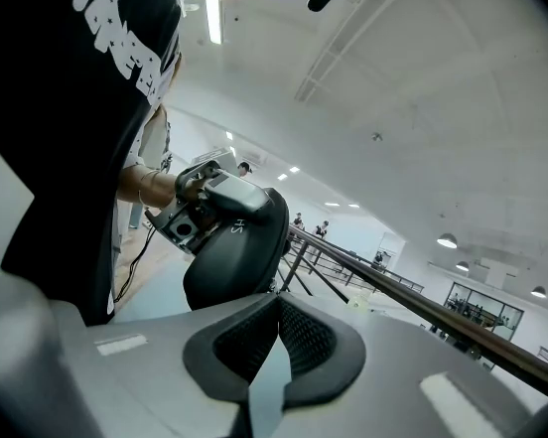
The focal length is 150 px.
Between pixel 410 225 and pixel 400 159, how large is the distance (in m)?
2.395

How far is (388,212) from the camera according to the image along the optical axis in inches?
143.07

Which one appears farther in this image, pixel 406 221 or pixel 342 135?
pixel 406 221

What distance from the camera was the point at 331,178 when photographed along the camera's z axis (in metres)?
3.431

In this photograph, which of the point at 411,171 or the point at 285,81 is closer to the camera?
the point at 285,81

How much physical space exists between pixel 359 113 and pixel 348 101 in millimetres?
326

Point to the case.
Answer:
(245, 257)

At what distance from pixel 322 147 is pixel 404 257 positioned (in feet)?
16.197

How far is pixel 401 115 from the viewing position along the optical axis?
180.7 cm

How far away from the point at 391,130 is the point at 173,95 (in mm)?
4756

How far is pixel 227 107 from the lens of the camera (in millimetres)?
2699

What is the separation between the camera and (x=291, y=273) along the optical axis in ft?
4.926

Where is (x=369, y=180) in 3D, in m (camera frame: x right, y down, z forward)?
(2.385, -0.968, 3.268)

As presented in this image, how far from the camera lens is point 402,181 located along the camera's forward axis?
301.6 cm

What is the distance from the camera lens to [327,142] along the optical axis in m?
2.971

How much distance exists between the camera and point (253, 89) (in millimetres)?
2454

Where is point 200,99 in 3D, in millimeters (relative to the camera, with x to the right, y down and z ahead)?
(-1641, -2598, 2581)

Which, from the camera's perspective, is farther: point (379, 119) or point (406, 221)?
point (406, 221)
